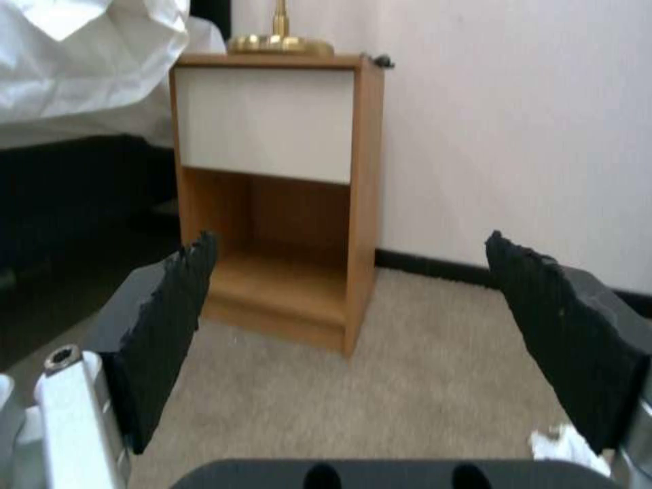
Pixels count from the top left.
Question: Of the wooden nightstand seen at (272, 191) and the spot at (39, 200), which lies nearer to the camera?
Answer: spot at (39, 200)

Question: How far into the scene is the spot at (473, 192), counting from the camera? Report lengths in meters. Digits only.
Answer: 0.906

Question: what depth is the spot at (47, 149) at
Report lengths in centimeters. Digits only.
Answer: 60.2

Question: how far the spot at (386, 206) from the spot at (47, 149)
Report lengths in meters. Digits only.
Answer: 0.794

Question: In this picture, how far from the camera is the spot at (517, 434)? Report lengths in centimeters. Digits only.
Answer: 54.7

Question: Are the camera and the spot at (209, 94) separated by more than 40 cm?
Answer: Yes

